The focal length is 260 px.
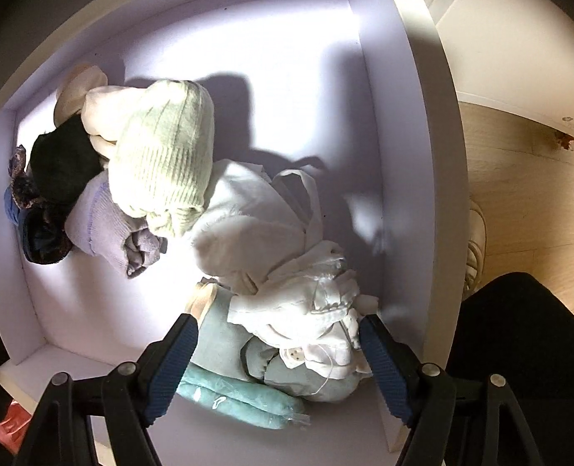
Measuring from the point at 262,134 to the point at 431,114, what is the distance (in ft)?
0.35

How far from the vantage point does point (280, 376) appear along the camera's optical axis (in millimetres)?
139

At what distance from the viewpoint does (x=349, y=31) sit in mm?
135

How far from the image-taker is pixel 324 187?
15.8 cm

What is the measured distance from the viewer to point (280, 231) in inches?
4.87

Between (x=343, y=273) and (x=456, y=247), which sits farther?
(x=343, y=273)

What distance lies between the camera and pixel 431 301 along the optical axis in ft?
0.29

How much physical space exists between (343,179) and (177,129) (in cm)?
10.1

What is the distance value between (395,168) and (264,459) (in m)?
0.20

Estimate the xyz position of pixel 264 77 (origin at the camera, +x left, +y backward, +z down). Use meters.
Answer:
(0.014, -0.147, -0.103)

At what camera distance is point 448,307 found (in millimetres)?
87

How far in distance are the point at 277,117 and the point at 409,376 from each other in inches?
6.03

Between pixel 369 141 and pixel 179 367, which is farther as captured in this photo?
pixel 369 141

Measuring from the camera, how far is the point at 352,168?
15.4cm

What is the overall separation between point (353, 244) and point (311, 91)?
10.4 cm

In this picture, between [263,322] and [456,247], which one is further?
[263,322]

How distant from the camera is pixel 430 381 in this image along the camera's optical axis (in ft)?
0.20

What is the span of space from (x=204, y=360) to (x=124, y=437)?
0.12 meters

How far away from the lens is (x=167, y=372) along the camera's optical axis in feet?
0.23

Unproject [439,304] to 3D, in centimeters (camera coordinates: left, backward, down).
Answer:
(-6.2, -8.7, 2.8)

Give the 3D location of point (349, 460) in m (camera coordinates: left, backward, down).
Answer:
(-0.041, -0.110, 0.142)
